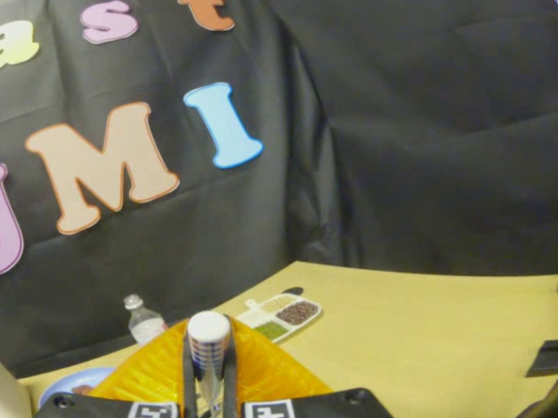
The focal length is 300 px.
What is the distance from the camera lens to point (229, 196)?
0.915m

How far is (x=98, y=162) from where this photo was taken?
686 mm

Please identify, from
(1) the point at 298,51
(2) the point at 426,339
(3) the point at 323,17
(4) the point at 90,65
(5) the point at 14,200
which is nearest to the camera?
(2) the point at 426,339

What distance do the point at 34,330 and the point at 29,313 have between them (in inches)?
2.50

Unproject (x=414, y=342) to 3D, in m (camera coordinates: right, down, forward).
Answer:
(0.222, 0.229, 0.383)

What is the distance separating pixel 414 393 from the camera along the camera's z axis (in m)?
0.274

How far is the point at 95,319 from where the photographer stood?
65.7 centimetres

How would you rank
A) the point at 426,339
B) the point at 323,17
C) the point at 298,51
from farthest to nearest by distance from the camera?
the point at 298,51 > the point at 323,17 > the point at 426,339

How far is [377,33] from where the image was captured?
0.816m

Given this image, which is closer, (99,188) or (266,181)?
(99,188)

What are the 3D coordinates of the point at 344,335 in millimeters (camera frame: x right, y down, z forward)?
(123, 245, 462)

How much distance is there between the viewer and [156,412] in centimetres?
5.9

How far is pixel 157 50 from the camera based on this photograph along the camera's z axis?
796 millimetres

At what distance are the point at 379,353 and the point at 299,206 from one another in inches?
27.72

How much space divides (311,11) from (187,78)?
0.615 metres

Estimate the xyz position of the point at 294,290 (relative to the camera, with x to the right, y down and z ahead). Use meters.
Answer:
(0.043, 0.220, 0.686)

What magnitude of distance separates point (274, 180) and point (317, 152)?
0.810 feet

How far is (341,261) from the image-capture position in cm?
110.1

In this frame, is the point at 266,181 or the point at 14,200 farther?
the point at 266,181

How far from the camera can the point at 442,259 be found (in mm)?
953

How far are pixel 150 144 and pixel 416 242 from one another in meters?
0.979

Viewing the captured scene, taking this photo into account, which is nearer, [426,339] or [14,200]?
[426,339]

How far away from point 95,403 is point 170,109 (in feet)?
3.018
